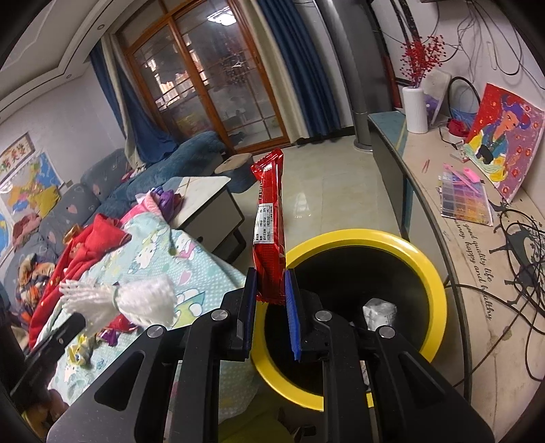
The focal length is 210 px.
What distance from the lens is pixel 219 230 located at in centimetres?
100.2

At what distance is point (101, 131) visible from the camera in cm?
230.7

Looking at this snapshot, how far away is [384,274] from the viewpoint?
0.308 meters

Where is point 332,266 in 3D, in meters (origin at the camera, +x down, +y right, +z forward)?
(0.075, 0.109, 0.353)

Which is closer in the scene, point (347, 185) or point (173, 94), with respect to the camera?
point (347, 185)

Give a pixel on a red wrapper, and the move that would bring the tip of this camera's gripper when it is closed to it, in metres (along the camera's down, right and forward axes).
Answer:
(269, 217), offset (-0.040, -0.002, 0.003)

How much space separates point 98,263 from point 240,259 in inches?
29.60

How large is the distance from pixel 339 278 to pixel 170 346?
1.144 ft

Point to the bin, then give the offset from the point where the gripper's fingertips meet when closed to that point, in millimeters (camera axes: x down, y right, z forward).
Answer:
(433, 272), offset (28, 215, 82)

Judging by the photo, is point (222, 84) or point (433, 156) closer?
point (433, 156)

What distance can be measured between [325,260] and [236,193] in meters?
1.472

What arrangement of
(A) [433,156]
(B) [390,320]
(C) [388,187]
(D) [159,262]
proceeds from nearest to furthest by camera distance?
(B) [390,320] → (D) [159,262] → (A) [433,156] → (C) [388,187]

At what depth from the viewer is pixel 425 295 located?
21.3 cm

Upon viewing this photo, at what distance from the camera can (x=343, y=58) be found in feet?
3.717

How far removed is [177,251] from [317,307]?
1.150ft

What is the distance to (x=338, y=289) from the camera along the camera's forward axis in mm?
378

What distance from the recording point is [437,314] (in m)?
0.172

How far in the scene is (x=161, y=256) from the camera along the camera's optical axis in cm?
37.2

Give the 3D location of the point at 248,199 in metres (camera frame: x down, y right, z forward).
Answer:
(-0.184, -0.169, 1.593)
